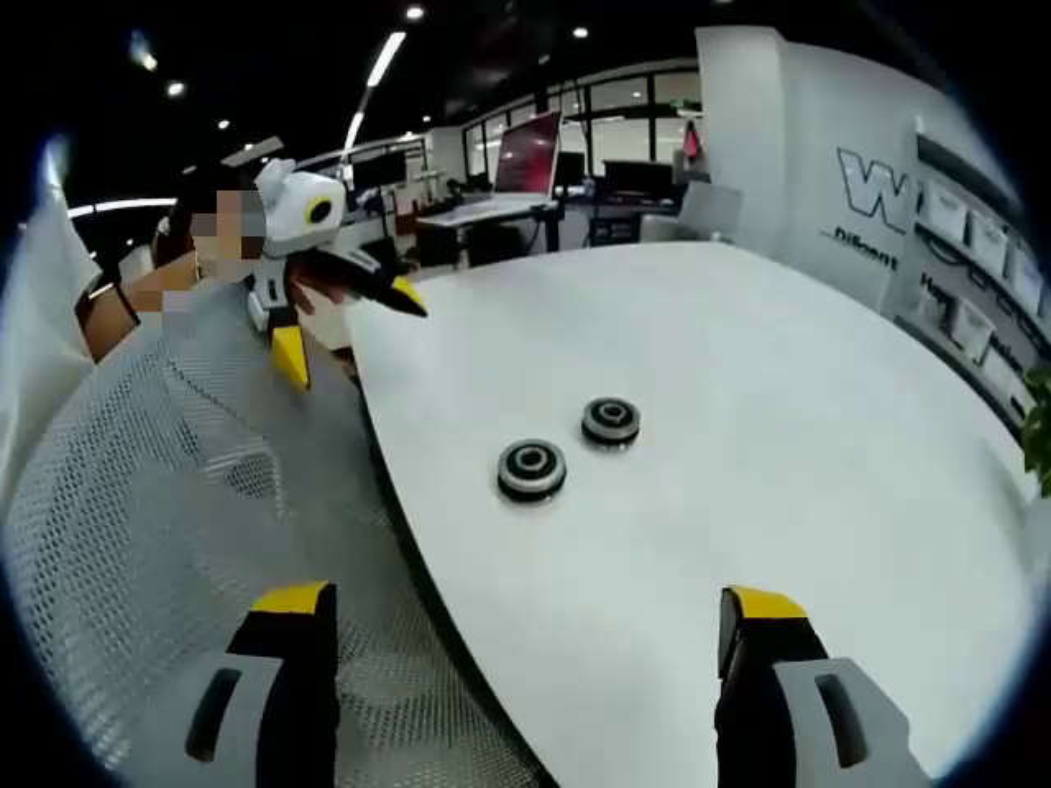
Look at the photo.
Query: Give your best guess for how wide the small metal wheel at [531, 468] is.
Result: 0.041 metres
